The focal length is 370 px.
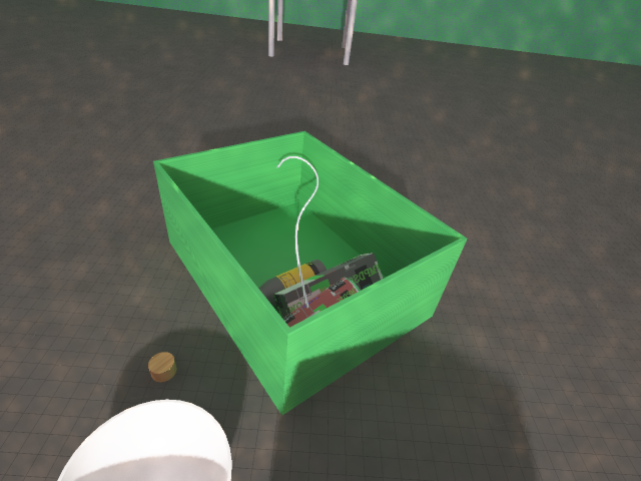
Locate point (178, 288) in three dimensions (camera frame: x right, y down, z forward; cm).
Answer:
(-23.7, 8.0, 61.7)

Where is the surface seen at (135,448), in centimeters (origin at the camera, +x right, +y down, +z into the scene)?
(-20.4, 22.9, 40.6)

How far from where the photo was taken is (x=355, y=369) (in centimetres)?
53.3

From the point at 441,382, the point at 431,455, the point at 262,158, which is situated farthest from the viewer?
the point at 262,158

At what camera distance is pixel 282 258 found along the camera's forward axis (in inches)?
27.42

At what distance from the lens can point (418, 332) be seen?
59.6 cm

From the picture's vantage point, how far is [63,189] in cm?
79.9

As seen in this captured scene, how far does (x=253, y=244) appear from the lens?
2.360ft

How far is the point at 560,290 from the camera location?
0.710 meters

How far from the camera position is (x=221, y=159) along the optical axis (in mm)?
666

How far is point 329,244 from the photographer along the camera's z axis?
29.24 inches

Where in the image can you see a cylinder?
(162,367)

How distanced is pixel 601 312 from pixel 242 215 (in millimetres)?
707

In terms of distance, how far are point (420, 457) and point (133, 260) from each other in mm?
550

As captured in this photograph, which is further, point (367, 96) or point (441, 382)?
point (367, 96)

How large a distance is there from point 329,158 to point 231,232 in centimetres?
24.2

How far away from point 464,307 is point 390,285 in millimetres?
271

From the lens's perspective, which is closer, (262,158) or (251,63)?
(262,158)
